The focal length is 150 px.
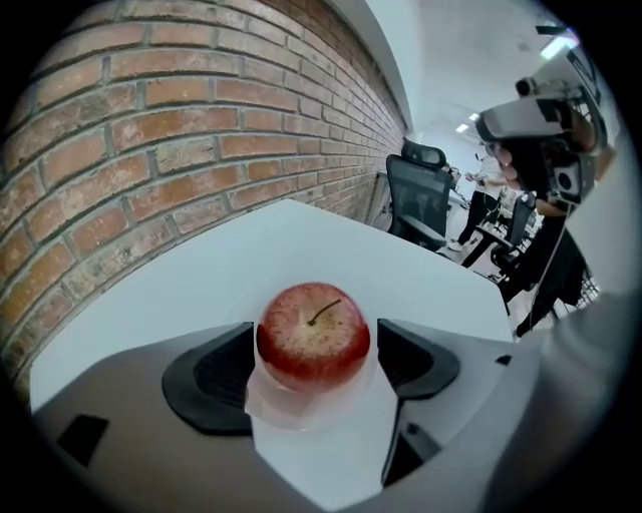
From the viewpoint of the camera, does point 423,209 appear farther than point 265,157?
Yes

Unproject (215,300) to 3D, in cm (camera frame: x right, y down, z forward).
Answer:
(-13.2, 5.9, 16.5)

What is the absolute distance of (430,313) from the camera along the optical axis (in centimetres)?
17.1

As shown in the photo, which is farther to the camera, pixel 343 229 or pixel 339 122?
pixel 339 122

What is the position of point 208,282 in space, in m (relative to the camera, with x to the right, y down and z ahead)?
(-0.157, 0.041, 0.183)

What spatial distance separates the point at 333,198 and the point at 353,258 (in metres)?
0.53

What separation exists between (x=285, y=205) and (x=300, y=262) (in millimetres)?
222

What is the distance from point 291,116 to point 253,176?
0.20 meters

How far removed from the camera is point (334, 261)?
24.0 centimetres

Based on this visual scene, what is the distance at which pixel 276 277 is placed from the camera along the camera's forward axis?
8.10 inches

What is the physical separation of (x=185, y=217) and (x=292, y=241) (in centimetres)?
21.1

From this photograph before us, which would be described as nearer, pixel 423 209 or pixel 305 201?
pixel 305 201

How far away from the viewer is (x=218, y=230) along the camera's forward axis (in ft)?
0.90

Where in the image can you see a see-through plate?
[271,409]

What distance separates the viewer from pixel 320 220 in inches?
13.33

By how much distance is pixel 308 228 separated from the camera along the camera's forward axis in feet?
1.01

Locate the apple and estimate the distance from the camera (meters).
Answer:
(313, 336), 0.080 meters

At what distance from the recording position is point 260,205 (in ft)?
1.21

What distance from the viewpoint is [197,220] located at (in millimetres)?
245
